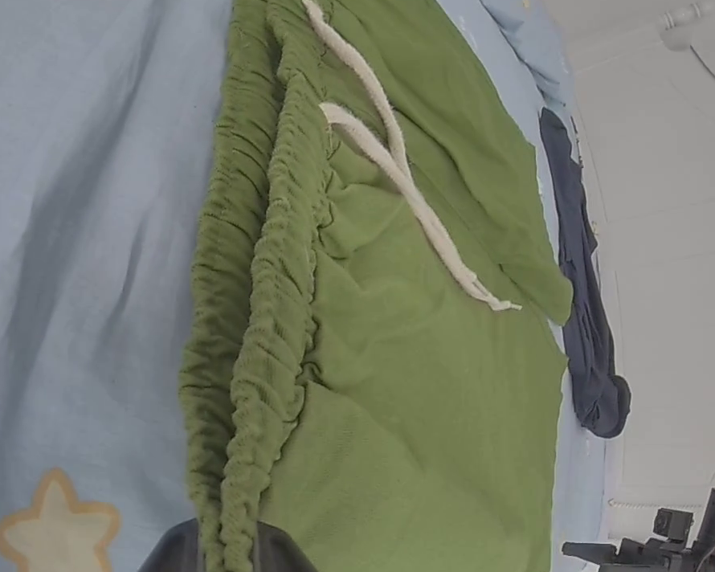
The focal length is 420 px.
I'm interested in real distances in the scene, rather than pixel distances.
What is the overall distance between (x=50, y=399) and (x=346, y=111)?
0.482 feet

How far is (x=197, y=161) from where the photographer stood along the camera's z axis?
13.5 cm

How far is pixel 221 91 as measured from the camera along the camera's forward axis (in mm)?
138

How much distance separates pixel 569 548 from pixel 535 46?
854mm

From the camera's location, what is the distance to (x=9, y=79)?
0.084 metres

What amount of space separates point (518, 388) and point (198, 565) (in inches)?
12.21

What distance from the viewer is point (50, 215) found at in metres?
0.090

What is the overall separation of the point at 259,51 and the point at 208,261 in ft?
0.303

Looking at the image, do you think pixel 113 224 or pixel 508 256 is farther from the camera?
pixel 508 256

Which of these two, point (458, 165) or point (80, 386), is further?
point (458, 165)

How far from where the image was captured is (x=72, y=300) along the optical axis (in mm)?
93

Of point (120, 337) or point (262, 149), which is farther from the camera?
point (262, 149)

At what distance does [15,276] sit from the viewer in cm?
8.0

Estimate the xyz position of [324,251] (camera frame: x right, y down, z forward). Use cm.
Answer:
(-1.0, -1.1, 13.6)

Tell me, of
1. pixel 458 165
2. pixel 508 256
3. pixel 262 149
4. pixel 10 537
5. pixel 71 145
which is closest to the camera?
pixel 10 537

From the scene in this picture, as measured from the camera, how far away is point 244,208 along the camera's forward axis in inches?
4.67

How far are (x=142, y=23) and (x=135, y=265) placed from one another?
0.091m

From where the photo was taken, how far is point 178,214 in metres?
0.125

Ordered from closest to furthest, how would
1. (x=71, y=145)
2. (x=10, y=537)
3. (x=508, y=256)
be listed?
(x=10, y=537) → (x=71, y=145) → (x=508, y=256)

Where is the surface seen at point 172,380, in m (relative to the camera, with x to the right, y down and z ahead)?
(-0.054, 0.028, 0.114)

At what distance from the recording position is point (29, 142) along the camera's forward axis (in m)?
0.087

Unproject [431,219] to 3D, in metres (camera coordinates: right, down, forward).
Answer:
(0.037, -0.033, 0.214)

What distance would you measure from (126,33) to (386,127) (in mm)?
114
